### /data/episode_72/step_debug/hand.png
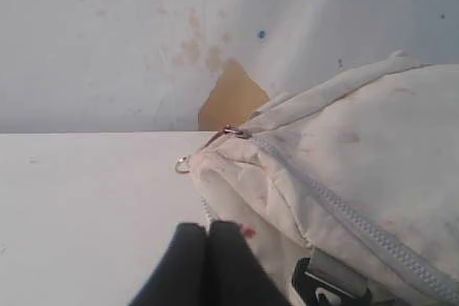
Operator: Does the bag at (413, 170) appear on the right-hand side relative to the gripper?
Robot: yes
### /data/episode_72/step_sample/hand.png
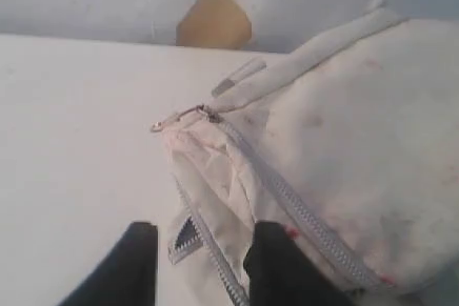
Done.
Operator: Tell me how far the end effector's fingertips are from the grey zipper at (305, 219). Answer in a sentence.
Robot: Measured at the fingertips, my distance to the grey zipper at (305, 219) is 270 millimetres.
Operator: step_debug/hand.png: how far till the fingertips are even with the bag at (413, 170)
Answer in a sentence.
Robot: Along the gripper's pointing direction, the bag at (413, 170) lies ahead of the fingertips by 244 millimetres.
